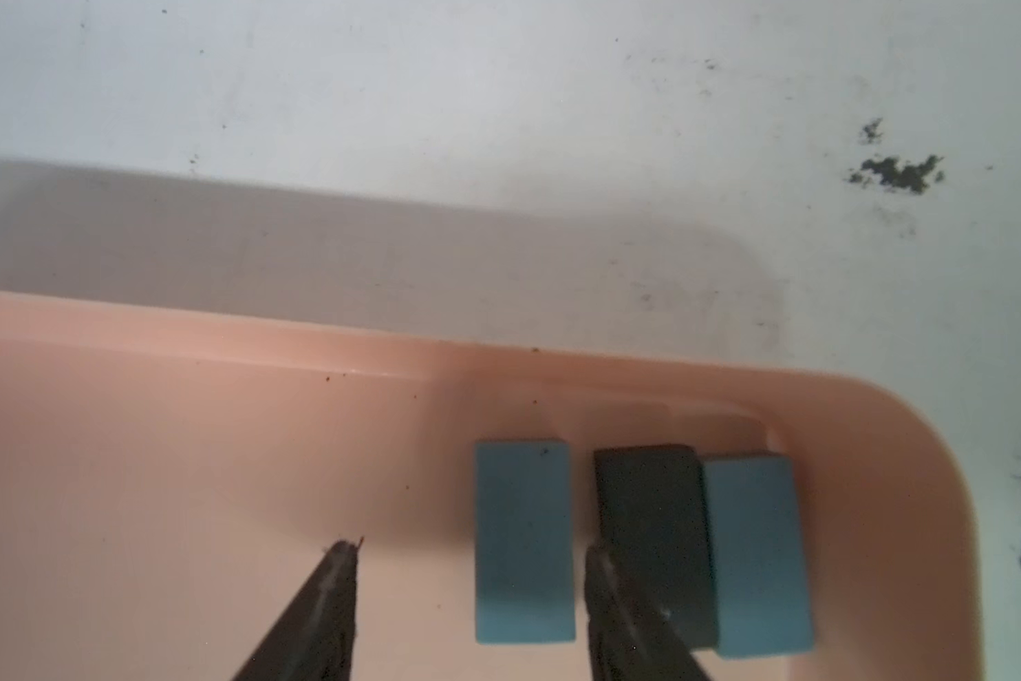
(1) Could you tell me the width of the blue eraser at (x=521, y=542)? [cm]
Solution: 2.4 cm
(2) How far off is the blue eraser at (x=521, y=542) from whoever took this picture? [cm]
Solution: 11.6 cm
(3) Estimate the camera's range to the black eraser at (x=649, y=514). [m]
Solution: 0.117 m
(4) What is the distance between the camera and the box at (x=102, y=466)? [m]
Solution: 0.127 m
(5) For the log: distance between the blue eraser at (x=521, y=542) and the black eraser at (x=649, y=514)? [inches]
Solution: 1.3 in
